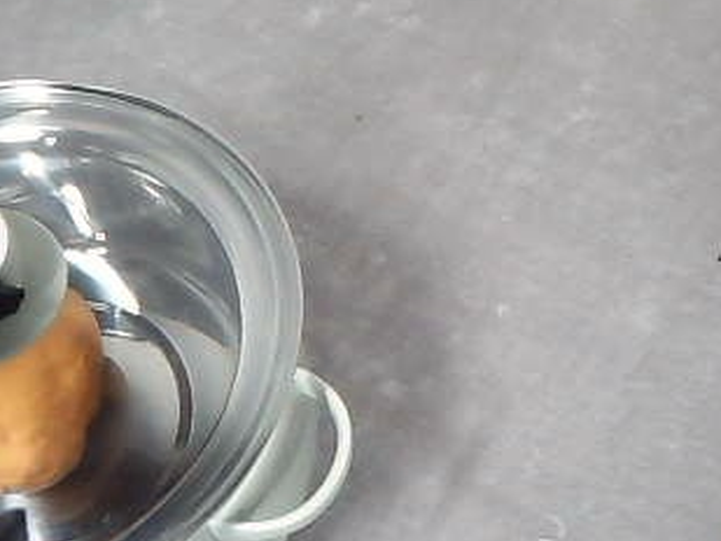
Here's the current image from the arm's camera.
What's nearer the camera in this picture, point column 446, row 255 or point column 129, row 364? Point column 129, row 364.
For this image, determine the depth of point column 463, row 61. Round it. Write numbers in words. Sixty-five centimetres.
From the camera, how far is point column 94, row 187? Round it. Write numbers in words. Forty-nine centimetres.
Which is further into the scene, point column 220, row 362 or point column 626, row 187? Point column 626, row 187.
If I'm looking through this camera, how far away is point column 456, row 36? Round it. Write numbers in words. Sixty-seven centimetres.
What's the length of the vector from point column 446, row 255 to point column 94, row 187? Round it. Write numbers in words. Twenty centimetres.
